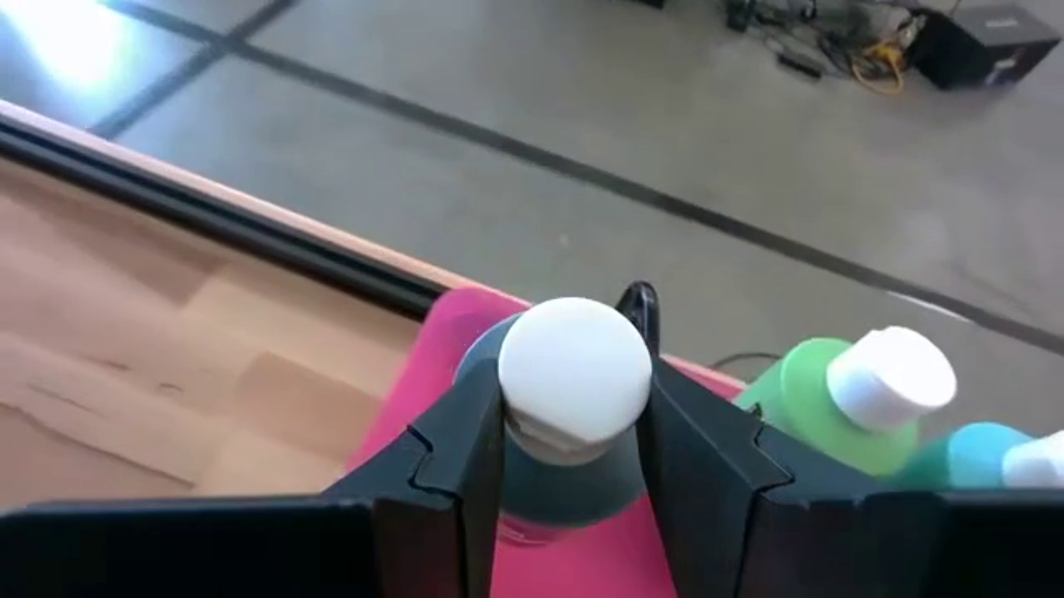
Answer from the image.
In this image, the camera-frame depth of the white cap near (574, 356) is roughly 9.4cm.
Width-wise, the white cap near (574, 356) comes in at 2.6cm.
